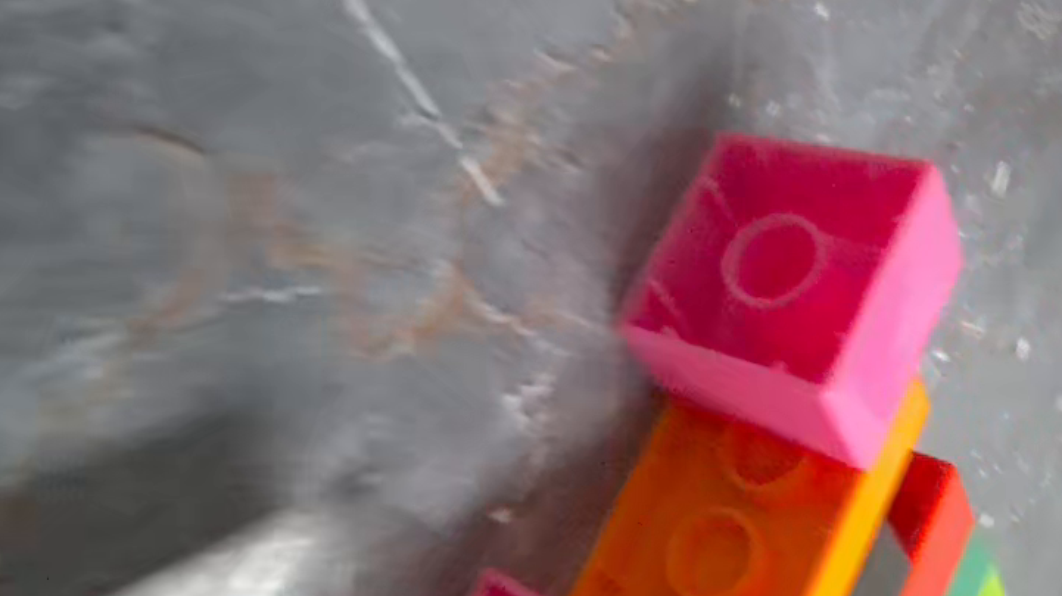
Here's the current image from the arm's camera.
Judging by the image, how wide do you think the pink case at pixel [797, 277] is?
Answer:
roughly 3.5 cm
Roughly how far is the pink case at pixel [797, 277] from the orange brick at pixel [719, 577] in the actual scene?
Answer:
roughly 3.6 cm
I'd like the distance from the camera to the pink case at pixel [797, 277].
Answer:
roughly 11.8 cm
